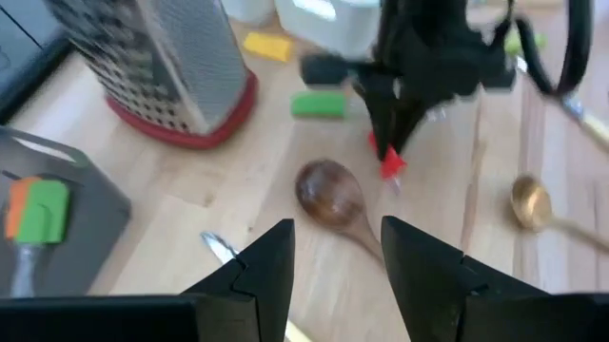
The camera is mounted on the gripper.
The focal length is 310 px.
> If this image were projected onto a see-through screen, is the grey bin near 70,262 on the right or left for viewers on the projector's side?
left
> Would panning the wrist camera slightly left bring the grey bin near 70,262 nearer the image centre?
yes
